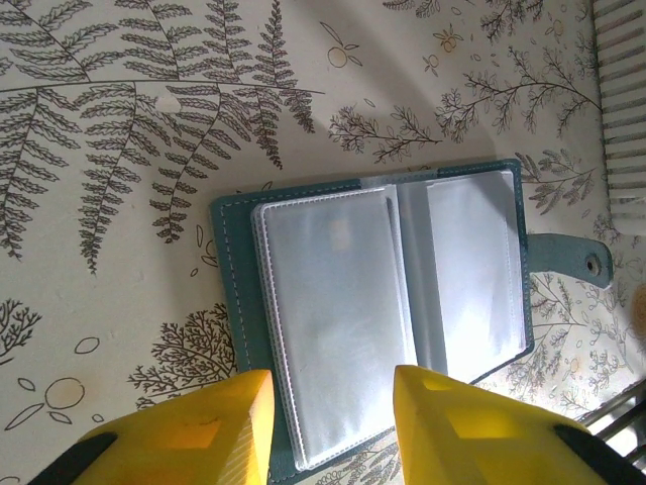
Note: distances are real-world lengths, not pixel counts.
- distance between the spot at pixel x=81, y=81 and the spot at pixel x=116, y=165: 2.4 cm
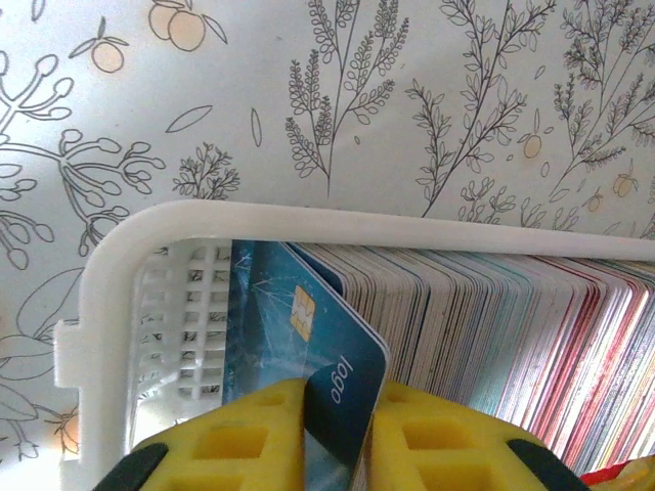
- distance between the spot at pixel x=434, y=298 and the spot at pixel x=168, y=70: 8.8 cm
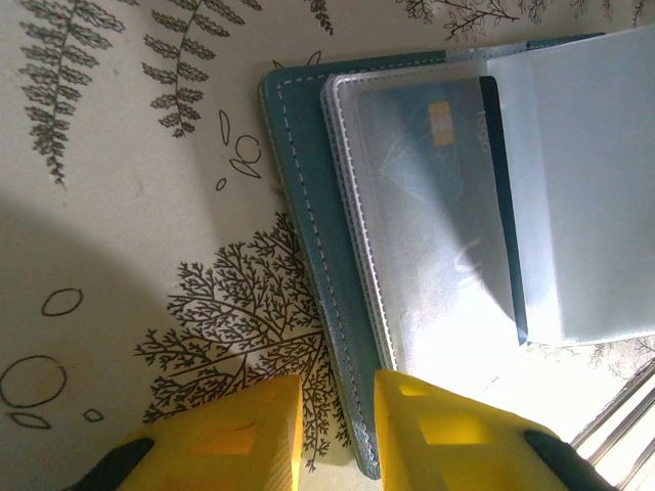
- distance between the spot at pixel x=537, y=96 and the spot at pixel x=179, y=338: 12.1 cm
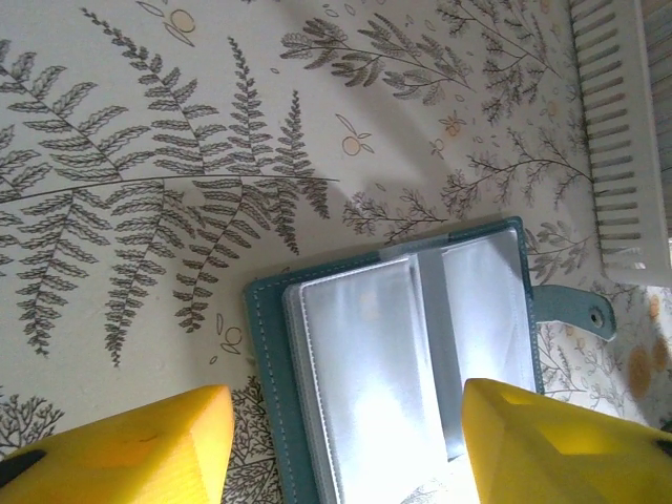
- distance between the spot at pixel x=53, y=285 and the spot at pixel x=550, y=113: 26.9 cm
